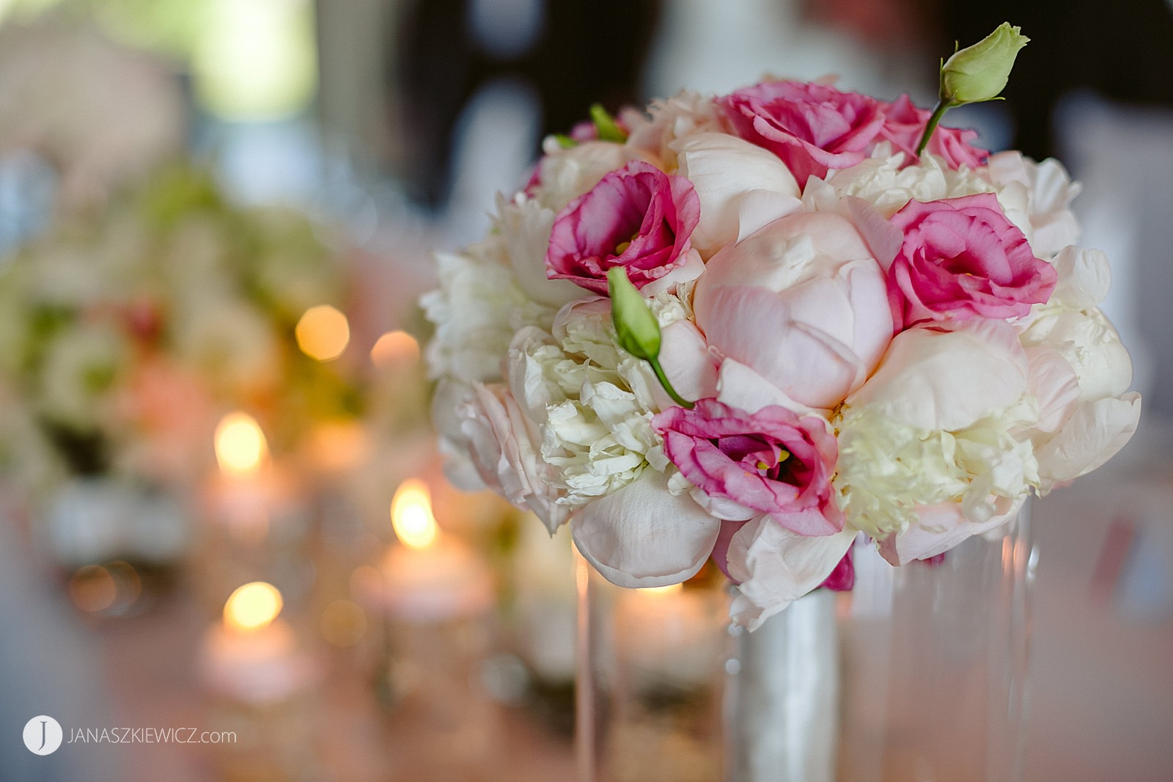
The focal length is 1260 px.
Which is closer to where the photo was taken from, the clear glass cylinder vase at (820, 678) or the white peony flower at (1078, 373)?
white peony flower
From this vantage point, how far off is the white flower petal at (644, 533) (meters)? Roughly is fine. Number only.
0.49
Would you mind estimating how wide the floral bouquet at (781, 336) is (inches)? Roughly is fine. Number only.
10
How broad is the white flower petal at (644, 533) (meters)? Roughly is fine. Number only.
0.06
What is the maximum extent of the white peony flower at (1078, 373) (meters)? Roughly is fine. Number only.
0.09
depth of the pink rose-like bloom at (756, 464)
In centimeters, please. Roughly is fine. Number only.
47
